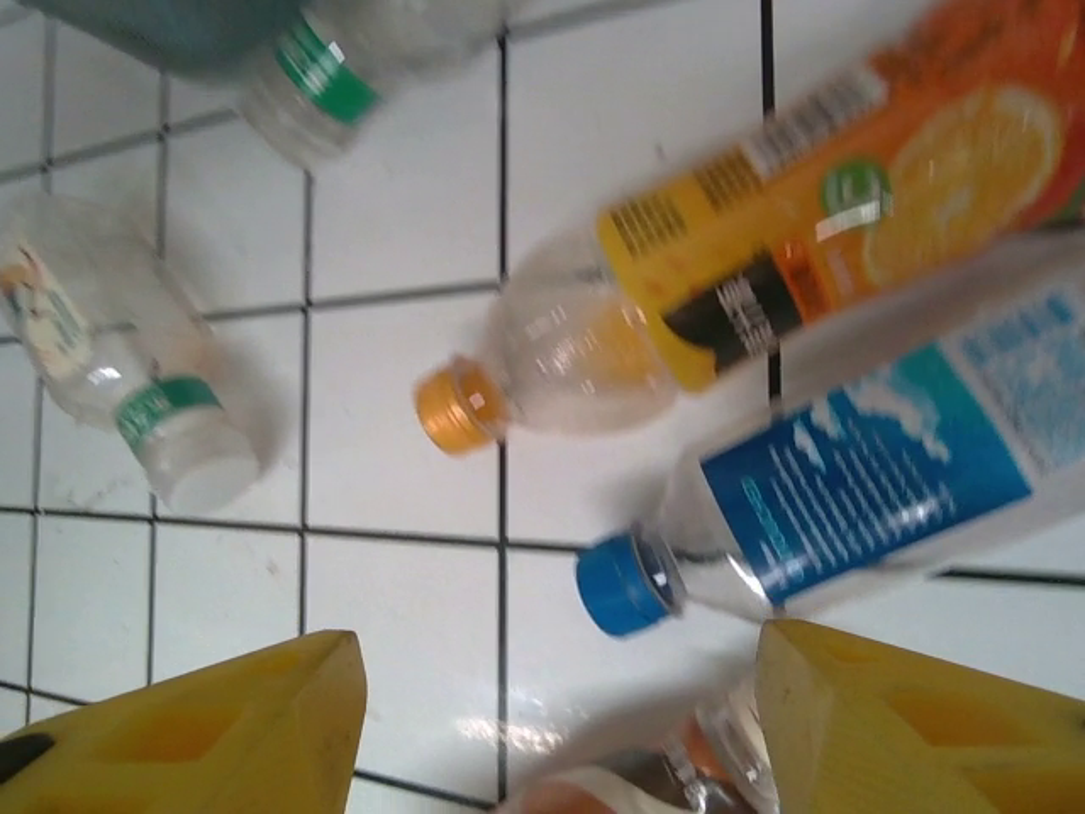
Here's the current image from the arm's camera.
[request] To drag a selection box from the center of the orange juice bottle near (943, 144) to the center of the blue-labelled bottle near (946, 453) in top-origin pixel coordinates, would the y displacement be positive or negative?
[reply] positive
[request] Is the blue-labelled bottle near (946, 453) farther from the right or left edge of the photo?
[reply] left
[request] A puck slides from the orange juice bottle near (943, 144) horizontally toward the right border of the image. Will it go over the image's central vertical line?
[reply] no
[request] If a printer prints this photo starting from its bottom edge, which of the orange juice bottle near (943, 144) or the blue-labelled bottle near (946, 453) gets printed first?
[reply] the blue-labelled bottle
